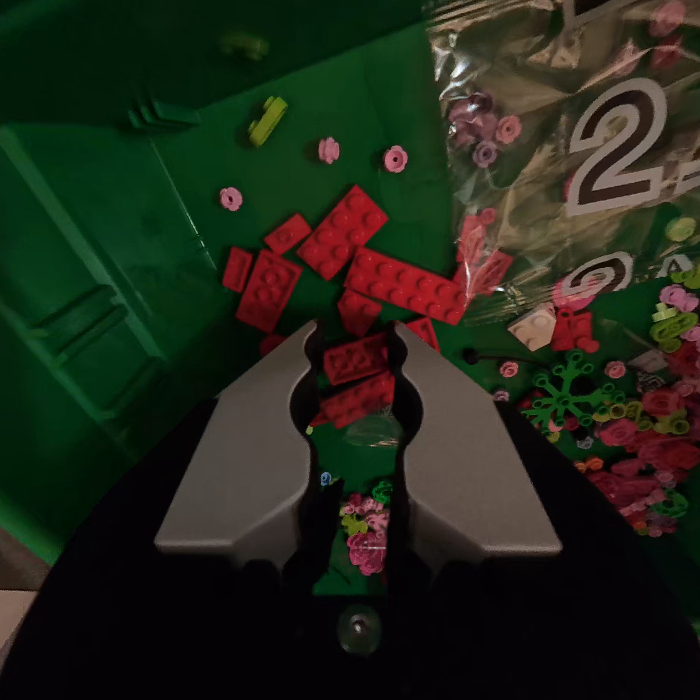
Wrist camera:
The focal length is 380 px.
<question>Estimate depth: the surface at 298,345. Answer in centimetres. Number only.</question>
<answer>11.5</answer>
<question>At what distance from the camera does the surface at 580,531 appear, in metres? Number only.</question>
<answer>0.064</answer>
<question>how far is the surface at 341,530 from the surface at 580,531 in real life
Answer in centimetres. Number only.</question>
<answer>18.0</answer>
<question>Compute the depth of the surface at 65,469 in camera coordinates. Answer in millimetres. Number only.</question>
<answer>83</answer>
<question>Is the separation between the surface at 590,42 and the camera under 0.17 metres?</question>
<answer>yes</answer>
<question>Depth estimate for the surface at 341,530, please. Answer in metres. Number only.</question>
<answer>0.222</answer>
